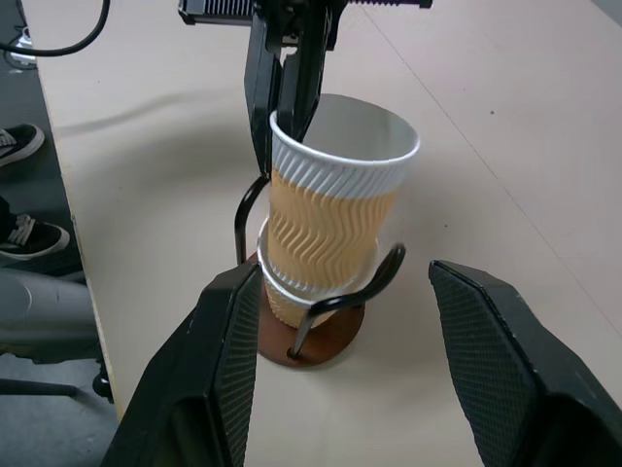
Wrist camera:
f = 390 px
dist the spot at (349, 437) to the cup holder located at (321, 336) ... 7 cm.
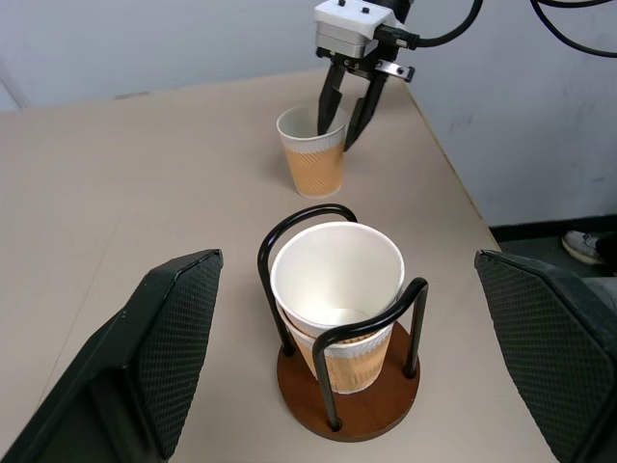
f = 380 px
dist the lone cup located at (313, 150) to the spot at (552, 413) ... 32 cm.
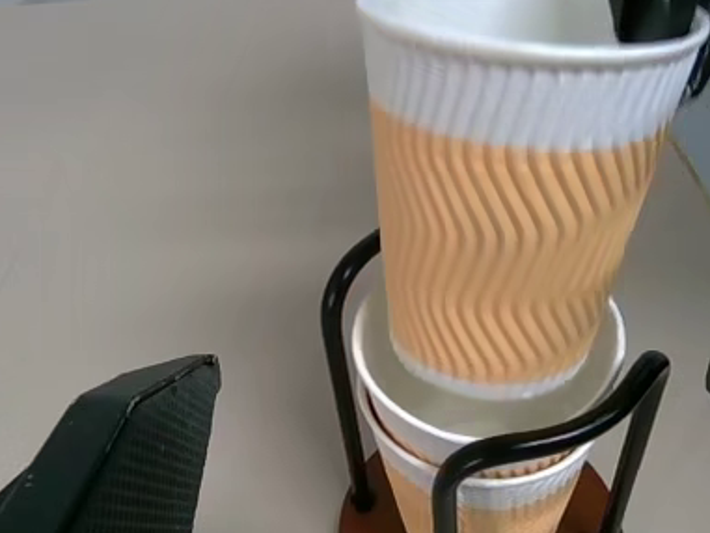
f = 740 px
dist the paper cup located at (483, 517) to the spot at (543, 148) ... 11 cm.
